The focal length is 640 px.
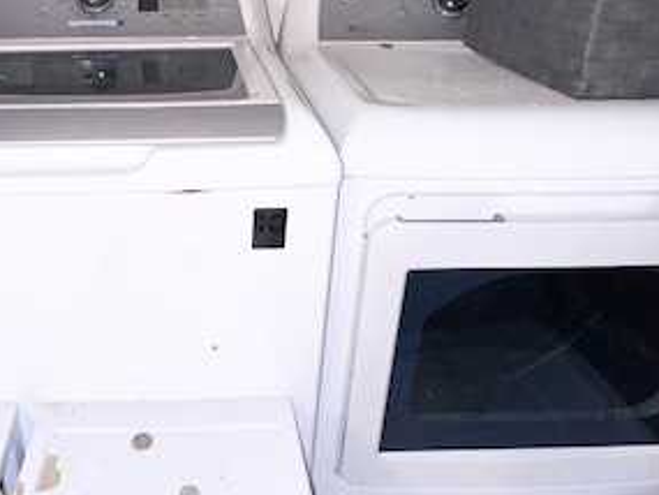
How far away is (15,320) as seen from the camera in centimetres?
82

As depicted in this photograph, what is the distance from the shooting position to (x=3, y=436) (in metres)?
0.80

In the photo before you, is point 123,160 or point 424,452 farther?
point 424,452

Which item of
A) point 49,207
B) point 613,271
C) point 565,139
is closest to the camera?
point 49,207

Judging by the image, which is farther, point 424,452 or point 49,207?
point 424,452

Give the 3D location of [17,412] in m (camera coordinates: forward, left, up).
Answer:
(0.85, 0.45, -0.24)

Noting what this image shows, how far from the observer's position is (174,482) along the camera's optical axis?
2.60ft

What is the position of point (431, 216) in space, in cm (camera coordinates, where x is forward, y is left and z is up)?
(89, -12, 4)

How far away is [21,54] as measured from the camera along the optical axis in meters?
1.10

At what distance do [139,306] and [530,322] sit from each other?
0.64 metres

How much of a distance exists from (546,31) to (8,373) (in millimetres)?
939

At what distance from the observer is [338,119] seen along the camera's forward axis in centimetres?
88

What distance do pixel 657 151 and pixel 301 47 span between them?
65 cm

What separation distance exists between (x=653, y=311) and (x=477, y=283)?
0.32 m

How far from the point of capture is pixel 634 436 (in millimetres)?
1246

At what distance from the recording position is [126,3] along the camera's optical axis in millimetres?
1199

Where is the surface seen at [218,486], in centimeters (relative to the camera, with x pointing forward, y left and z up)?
(80, 14, -30)

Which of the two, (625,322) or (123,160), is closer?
(123,160)

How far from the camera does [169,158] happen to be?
758mm

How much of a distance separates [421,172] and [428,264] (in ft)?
0.46

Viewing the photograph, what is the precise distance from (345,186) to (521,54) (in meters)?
0.44

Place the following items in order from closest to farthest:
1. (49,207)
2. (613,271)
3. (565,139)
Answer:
1. (49,207)
2. (565,139)
3. (613,271)

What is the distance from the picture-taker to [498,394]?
117cm
